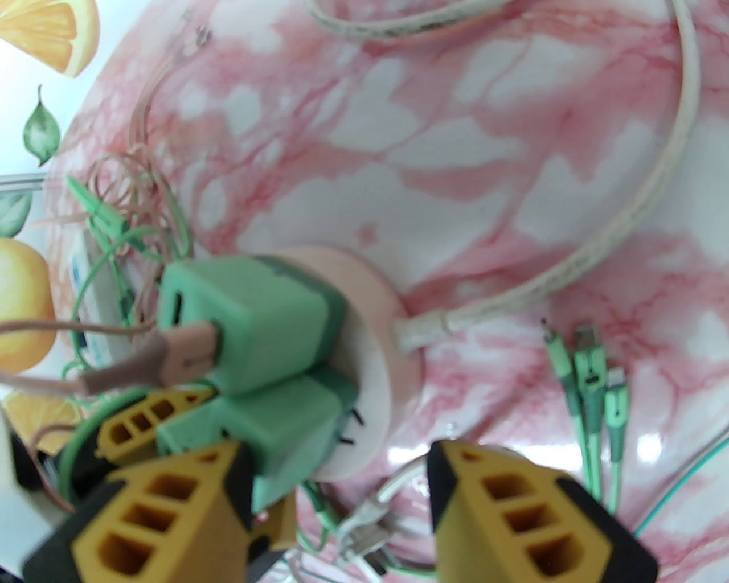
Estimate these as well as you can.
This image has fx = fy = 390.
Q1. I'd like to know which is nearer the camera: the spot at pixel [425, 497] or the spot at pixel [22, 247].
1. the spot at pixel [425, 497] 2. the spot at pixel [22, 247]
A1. 1.

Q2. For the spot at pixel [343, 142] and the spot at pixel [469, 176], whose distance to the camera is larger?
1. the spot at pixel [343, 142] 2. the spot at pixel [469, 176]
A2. 1.

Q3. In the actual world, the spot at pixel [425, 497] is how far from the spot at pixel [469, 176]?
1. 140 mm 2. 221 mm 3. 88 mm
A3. 1.

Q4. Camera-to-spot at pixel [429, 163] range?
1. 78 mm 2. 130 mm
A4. 2.

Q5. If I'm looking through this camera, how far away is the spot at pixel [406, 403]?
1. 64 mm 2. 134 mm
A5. 2.

